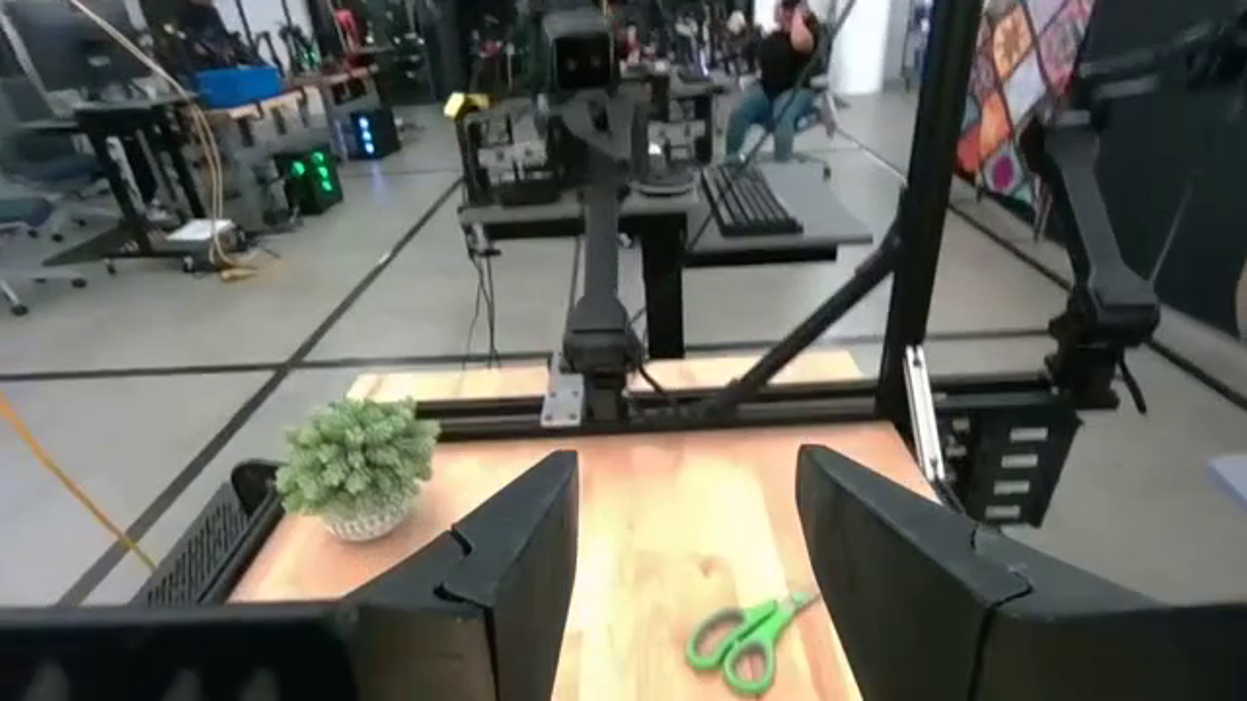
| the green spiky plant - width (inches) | 5 |
